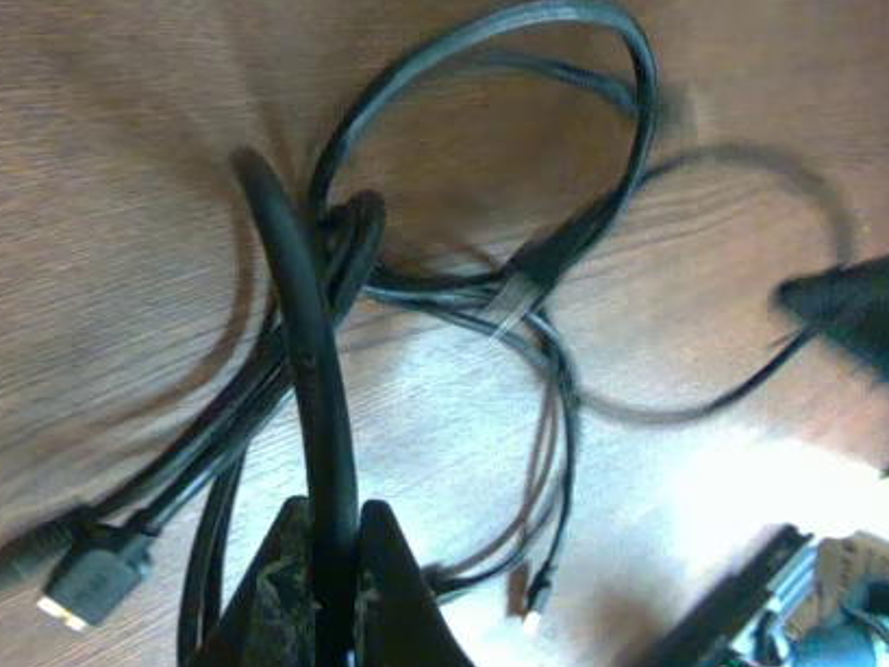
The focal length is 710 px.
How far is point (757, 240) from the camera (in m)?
0.482
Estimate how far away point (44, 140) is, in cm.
19.7
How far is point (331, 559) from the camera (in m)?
0.076
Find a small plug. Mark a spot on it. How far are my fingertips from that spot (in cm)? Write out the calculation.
Where the fingertips would meet: pixel (342, 537), depth ≈ 9.5 cm
Small plug: pixel (105, 565), depth ≈ 22.1 cm
Ahead = object depth − fingertip depth = 22.1 − 9.5 = 12.6 cm
Right of the fingertips ≈ -7.6 cm
Down from the fingertips ≈ 5.4 cm
Straight-line distance = √(ahead² + right² + down²) = √(12.6² + (-7.6)² + 5.4²) = 15.7 cm
